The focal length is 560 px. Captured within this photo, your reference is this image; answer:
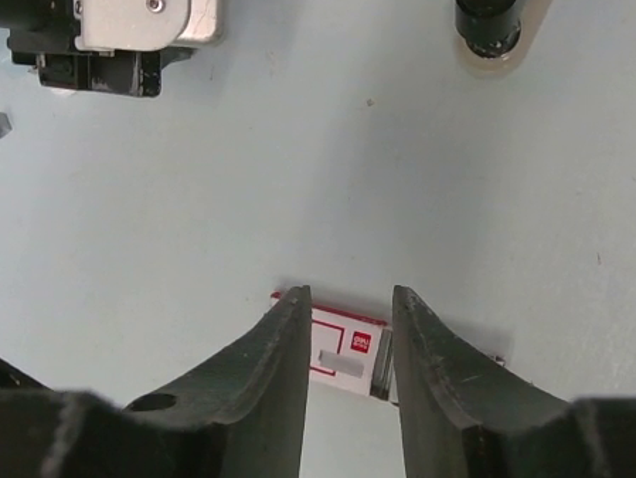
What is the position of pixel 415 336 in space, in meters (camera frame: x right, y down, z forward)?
(0.019, 0.019, 0.105)

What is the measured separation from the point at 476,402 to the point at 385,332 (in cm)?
21.7

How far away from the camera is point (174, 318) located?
0.350 m

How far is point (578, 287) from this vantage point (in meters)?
0.259

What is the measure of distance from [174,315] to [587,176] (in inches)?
9.79

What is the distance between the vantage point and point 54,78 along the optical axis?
0.897 feet

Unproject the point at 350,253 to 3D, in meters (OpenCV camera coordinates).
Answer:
(0.018, 0.008, 0.306)

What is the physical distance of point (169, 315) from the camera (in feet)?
1.153

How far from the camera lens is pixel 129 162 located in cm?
36.7

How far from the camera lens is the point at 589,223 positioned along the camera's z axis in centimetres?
25.8

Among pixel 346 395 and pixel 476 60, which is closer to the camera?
pixel 476 60

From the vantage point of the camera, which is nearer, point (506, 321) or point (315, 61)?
point (506, 321)

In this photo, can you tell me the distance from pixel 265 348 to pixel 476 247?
20.1 centimetres

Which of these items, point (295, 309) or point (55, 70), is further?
point (55, 70)

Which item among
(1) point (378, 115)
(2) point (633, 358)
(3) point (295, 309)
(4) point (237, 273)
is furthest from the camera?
(4) point (237, 273)

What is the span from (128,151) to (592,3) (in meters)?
0.285

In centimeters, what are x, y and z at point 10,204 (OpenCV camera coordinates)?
(-21.9, -2.4, 40.7)

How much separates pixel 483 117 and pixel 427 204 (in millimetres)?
54

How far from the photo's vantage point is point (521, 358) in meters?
0.269

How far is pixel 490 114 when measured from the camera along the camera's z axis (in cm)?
27.8

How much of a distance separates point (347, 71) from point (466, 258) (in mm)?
123

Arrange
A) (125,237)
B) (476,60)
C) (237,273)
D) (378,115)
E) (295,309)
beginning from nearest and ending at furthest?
(295,309), (476,60), (378,115), (237,273), (125,237)

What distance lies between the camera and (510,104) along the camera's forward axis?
0.274 metres
